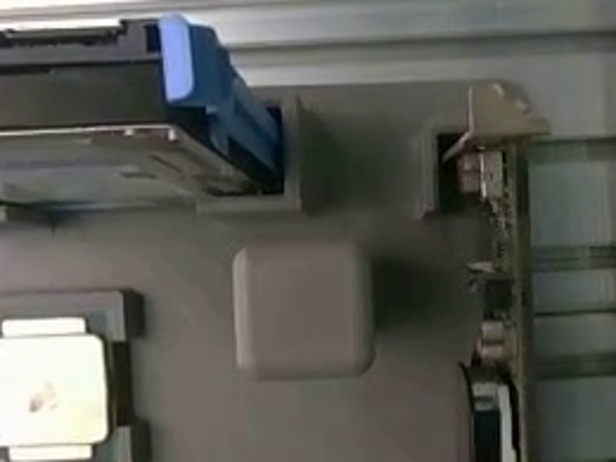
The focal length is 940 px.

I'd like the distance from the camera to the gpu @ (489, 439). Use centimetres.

Its depth is about 24.8 centimeters.

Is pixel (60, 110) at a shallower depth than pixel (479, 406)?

yes

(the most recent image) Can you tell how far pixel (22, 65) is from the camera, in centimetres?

19.2 centimeters or so.

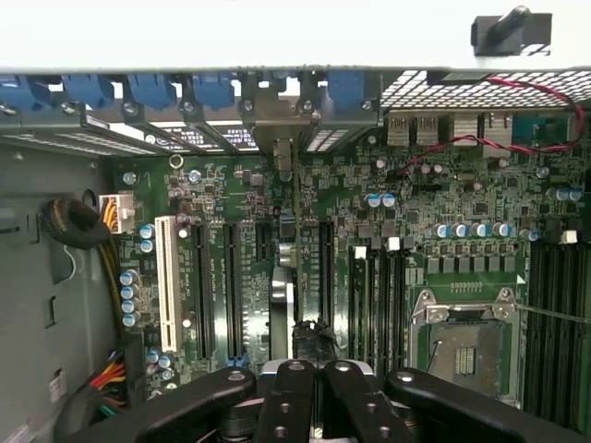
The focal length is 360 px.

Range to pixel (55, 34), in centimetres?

The camera is 8.2 centimeters from pixel (55, 34).

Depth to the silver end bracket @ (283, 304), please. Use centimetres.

The silver end bracket @ (283, 304) sits about 17.2 centimeters away.

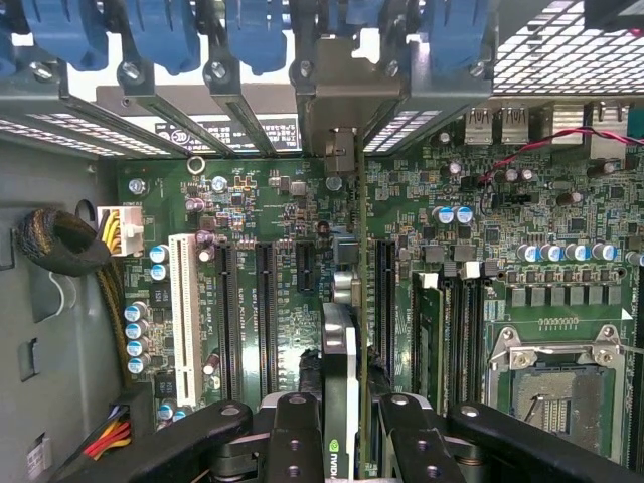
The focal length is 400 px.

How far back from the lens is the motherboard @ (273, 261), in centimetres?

Looks like 20.6 centimeters.

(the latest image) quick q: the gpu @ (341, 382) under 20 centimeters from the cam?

yes

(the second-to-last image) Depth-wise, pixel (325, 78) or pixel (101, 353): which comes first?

Pixel (325, 78), by the look of it.

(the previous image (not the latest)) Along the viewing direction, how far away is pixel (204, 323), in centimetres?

24.1 centimeters.

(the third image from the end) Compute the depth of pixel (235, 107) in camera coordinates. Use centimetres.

That's 22.5 centimeters.

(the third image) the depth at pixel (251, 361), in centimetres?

About 21.0 centimeters from the camera.

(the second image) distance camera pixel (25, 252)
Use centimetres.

Roughly 16.4 centimeters.

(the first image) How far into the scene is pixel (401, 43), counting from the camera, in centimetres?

The depth is 33.5 centimeters.

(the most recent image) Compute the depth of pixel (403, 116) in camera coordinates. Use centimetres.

It's 11.6 centimeters away.

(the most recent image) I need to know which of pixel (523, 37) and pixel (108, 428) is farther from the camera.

Pixel (108, 428) is farther.

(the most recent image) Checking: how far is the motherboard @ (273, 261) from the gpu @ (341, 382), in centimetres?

They're about 9.1 centimeters apart.

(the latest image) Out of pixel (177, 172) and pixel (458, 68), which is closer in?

That would be pixel (458, 68).

